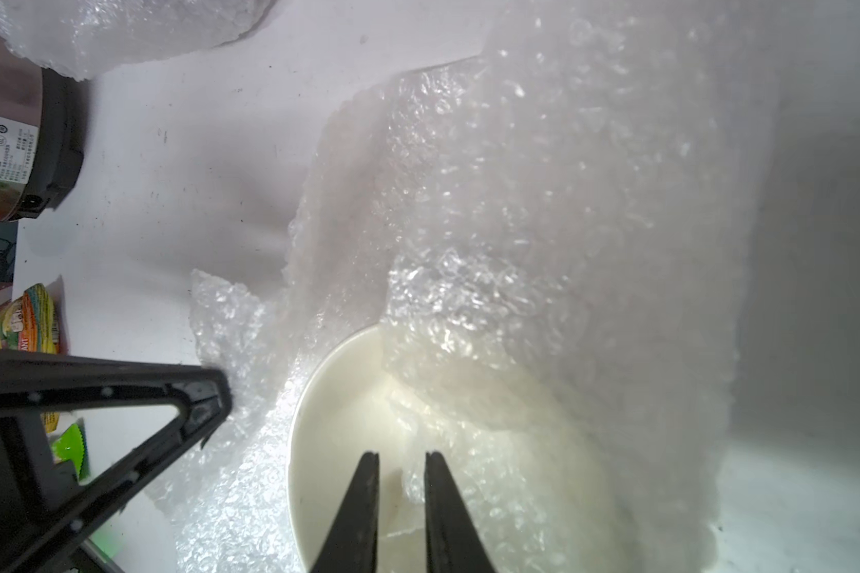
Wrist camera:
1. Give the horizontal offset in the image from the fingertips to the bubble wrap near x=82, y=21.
Left: 16.8 cm
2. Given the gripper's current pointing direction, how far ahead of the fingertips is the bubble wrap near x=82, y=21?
Approximately 15.3 cm
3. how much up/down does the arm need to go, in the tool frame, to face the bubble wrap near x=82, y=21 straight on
Up: 11.8 cm
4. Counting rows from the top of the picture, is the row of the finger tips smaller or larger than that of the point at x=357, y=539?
Smaller
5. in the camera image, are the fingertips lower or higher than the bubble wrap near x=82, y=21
Lower
